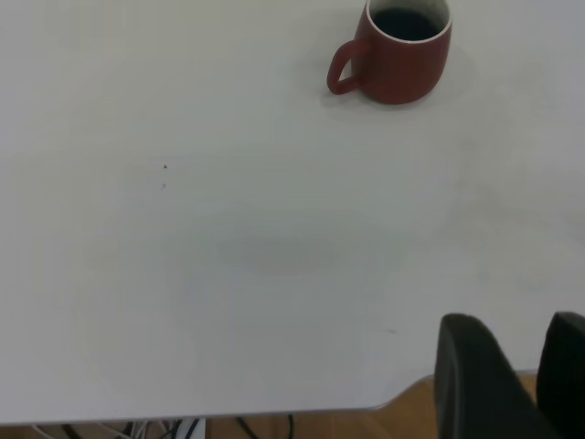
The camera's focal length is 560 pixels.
the surface at (34, 265) range from camera (centimeters): 51
depth to the surface at (398, 154) (centimeters): 56
the surface at (544, 176) distance to camera (centimeters): 54
depth offset the surface at (211, 125) relative to the surface at (111, 420) (centimeters): 12
Distance (the surface at (34, 265), the surface at (547, 77)) (centimeters): 54
